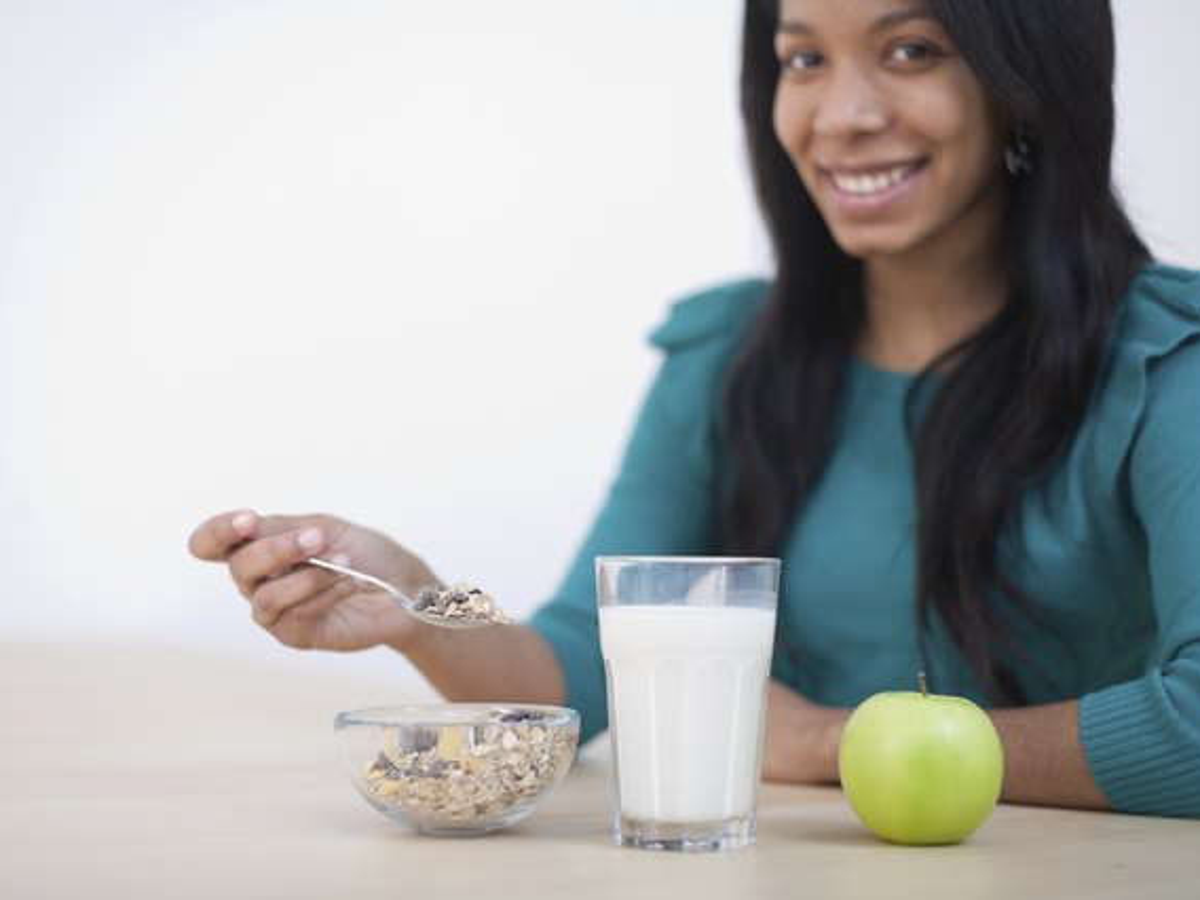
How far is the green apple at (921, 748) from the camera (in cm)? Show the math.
Edges: (921, 671), (921, 845)
Real size ≈ 11.1 cm
Size in pixels = 845 - 671 = 174 px
Focal length ≈ 1890 px
Depth = focal length · real size / size in pixels = 1890 · 11.1 / 174 = 120.6 cm
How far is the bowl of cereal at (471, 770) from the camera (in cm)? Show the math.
Edges: (338, 747), (577, 747)
Real size ≈ 14.9 cm
Size in pixels = 577 - 338 = 239 px
Depth = focal length · real size / size in pixels = 1890 · 14.9 / 239 = 117.8 cm
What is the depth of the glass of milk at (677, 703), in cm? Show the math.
Edges: (688, 557), (688, 850)
Real size ≈ 18.1 cm
Size in pixels = 850 - 557 = 293 px
Depth = focal length · real size / size in pixels = 1890 · 18.1 / 293 = 116.8 cm
